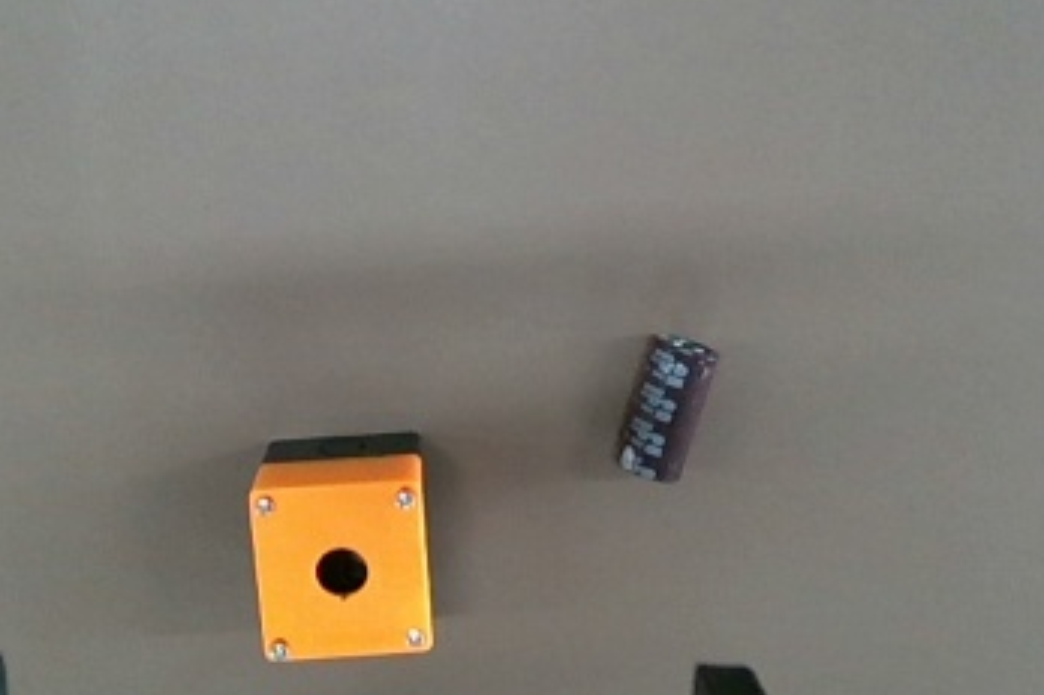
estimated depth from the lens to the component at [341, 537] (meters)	0.485
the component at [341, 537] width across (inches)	2.8
